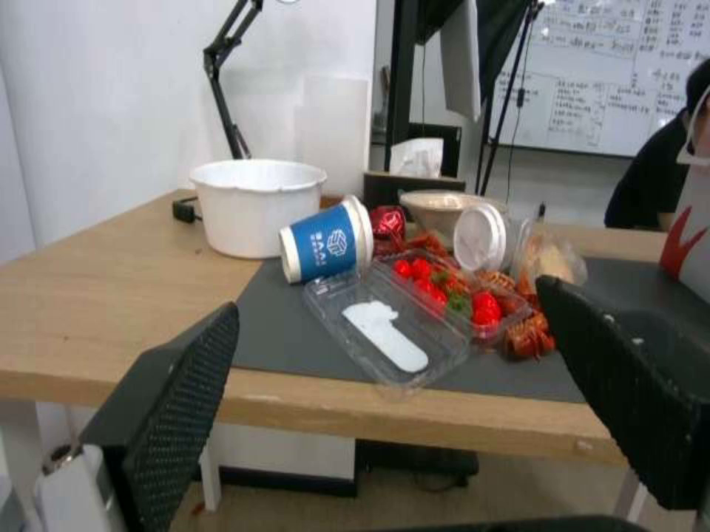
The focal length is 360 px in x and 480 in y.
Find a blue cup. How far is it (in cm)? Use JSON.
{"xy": [329, 242], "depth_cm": 46.9}
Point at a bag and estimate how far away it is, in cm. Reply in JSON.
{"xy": [686, 250], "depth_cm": 56.9}
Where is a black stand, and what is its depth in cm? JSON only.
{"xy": [222, 45], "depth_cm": 70.7}
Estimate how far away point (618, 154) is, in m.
2.568
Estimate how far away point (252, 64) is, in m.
0.824
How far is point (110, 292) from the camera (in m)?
0.425
